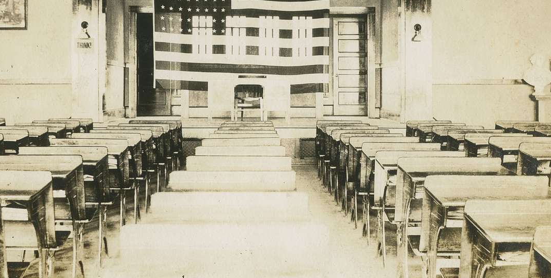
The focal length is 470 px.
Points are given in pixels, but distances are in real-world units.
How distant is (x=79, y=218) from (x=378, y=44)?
9.04 m

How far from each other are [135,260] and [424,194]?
169 centimetres

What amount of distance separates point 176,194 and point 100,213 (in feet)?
6.01

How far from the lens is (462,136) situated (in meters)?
5.02

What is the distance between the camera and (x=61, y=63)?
960cm

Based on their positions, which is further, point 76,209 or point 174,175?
point 76,209

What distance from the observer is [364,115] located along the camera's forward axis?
11533 mm

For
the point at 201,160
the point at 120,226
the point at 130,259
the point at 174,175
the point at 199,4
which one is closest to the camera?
the point at 130,259

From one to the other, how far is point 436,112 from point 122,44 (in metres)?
7.00

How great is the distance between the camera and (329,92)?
11.7 metres

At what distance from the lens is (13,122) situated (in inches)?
382

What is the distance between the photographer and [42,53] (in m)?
9.59

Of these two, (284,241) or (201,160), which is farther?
(201,160)

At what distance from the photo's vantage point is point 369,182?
4100 millimetres

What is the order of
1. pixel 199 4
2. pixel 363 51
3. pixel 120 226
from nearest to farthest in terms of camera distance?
pixel 120 226, pixel 199 4, pixel 363 51

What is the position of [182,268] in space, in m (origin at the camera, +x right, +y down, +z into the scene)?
(-0.36, 0.50, 1.83)

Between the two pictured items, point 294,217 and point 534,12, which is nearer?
point 294,217

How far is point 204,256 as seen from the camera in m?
1.86

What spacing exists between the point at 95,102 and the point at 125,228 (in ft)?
26.8

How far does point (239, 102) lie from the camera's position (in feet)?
33.7

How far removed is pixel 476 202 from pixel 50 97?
9.37m

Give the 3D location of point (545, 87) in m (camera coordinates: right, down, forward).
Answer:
(5.56, -1.05, 9.68)

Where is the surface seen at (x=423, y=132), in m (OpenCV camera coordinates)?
(1.91, -0.08, 6.10)
